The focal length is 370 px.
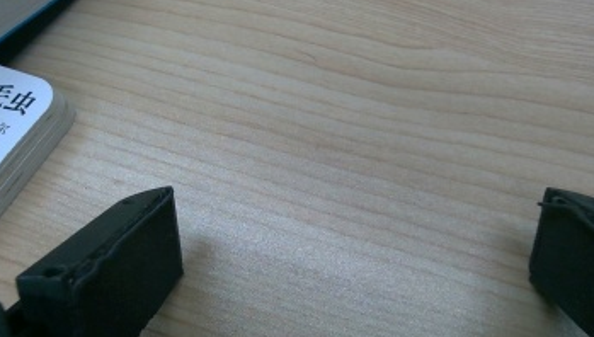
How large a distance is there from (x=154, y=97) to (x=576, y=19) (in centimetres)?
15.5

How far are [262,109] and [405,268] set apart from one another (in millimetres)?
66

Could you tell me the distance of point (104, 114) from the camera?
0.409ft

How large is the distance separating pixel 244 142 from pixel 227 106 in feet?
0.051

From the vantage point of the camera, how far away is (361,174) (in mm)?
108

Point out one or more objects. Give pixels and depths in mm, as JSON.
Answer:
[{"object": "white book", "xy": [0, 133], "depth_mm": 109}]

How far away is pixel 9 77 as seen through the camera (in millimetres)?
119

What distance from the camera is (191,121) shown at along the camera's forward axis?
12.1cm

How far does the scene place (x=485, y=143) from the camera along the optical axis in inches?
4.33

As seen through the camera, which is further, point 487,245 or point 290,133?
point 290,133

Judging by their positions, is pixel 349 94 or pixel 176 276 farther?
pixel 349 94

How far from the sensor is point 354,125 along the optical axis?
11.6cm

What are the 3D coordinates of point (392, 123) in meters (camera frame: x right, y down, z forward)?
(0.030, -0.014, 0.116)

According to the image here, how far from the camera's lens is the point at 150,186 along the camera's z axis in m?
0.111

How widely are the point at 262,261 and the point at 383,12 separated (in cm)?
10.2

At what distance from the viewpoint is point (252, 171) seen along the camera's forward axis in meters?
0.111

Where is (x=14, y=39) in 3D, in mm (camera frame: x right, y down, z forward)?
(-104, -47, 144)

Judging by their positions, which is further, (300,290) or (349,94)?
(349,94)
